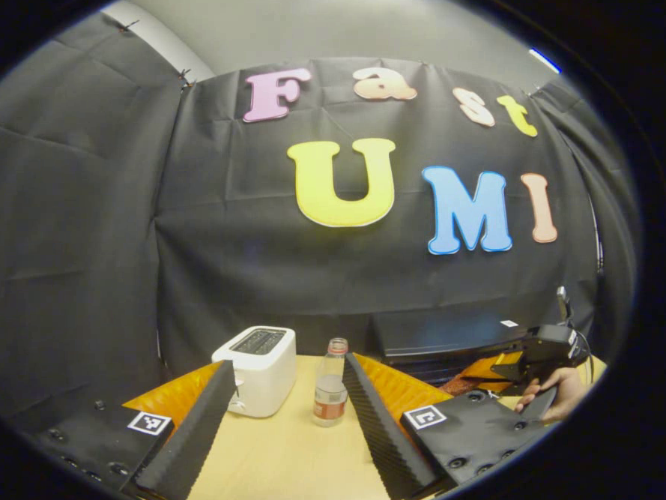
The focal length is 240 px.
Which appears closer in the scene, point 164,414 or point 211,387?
point 164,414

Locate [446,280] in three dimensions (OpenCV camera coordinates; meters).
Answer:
(0.372, 0.107, 0.709)

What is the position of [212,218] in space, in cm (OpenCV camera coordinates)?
(-39.3, -12.1, 71.1)

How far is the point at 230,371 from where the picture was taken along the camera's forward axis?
4.89 inches

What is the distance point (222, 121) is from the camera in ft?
2.448

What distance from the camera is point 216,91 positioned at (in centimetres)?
76.6

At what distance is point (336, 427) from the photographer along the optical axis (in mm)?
353

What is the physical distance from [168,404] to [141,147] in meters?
0.921

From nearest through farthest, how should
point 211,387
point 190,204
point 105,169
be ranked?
point 211,387, point 105,169, point 190,204

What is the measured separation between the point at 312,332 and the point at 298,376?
0.177 meters

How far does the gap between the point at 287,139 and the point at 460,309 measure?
2.660 ft

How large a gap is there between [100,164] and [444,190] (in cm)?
109.4

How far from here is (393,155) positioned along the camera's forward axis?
73.9 cm

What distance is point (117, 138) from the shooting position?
46.2 centimetres

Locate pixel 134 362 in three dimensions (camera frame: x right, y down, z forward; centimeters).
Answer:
(-57.8, 40.0, 46.3)

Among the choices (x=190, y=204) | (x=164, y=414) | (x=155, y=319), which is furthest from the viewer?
(x=190, y=204)

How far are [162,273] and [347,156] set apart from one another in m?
0.783

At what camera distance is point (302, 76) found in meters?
0.772

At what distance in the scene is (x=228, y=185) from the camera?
0.729 metres

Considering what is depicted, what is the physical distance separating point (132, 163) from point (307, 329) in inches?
33.96

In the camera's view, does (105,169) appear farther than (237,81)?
No

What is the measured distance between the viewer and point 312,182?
728mm

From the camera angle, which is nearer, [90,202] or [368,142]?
[90,202]
